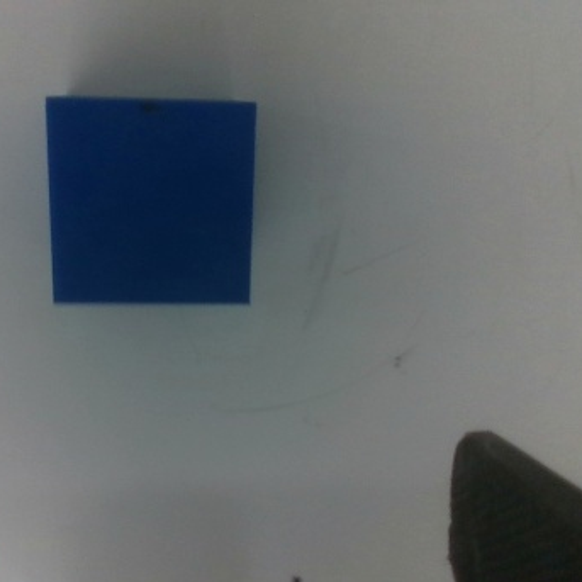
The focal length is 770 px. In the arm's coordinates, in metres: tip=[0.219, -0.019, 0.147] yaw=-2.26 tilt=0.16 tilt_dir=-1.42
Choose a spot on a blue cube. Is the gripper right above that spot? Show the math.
Blue cube: pixel (150, 201)
Spot straight below the gripper: (168, 302)
Error right in the picture ≈ -0.006 m
Error up in the picture ≈ 0.038 m
Picture right, in the arm's axes = (cos(yaw), sin(yaw)) = (cos(-2.26), sin(-2.26)) = (-0.636, -0.772)
Picture up, in the arm's axes = (-sin(yaw), cos(yaw)) = (0.772, -0.636)
Move = error right * picture right + error up * picture up = -0.006 * (-0.636, -0.772) + 0.038 * (0.772, -0.636) = (0.033, -0.020) m
Target = tip + move = (0.219, -0.019) + (0.033, -0.020) = (0.252, -0.039) m
Distance to move = sqrt(0.033^2 + (-0.020)^2) = 0.039 m
Lined up (within 0.02 m)? 0.039 >= 0.02, so no
